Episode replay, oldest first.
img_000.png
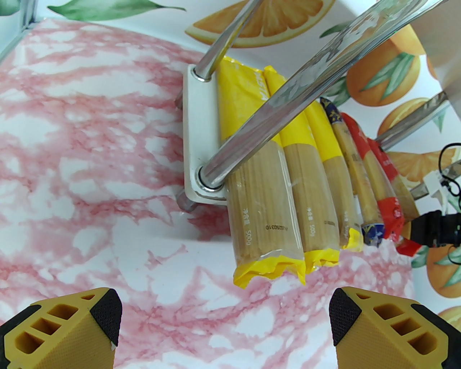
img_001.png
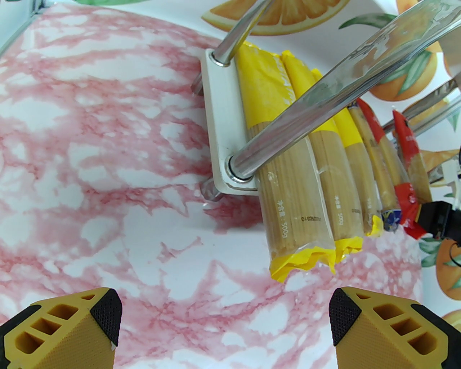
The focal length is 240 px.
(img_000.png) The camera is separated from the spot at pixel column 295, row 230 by 0.223 m.
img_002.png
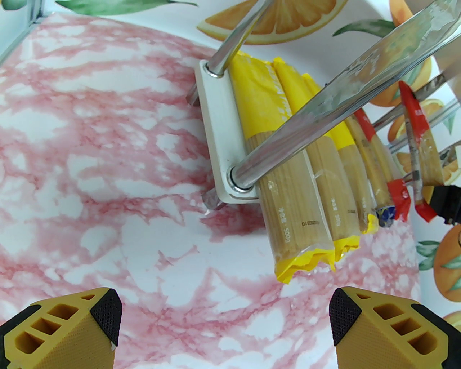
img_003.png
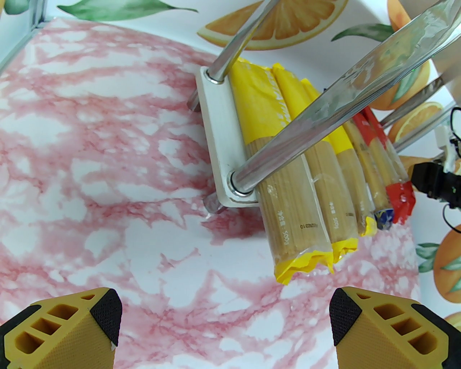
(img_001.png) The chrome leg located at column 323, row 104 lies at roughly 0.121 m from the camera.
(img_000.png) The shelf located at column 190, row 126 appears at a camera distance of 0.254 m.
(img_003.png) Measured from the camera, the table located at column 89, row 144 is 0.251 m away.
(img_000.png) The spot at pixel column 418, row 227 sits 0.329 m from the camera.
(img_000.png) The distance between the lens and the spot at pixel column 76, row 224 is 0.212 m.
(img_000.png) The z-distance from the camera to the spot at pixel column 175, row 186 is 0.290 m.
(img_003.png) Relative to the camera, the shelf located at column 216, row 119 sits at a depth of 0.268 m.
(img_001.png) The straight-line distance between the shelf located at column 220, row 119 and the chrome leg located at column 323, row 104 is 0.135 m.
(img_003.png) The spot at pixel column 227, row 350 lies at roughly 0.225 m from the camera.
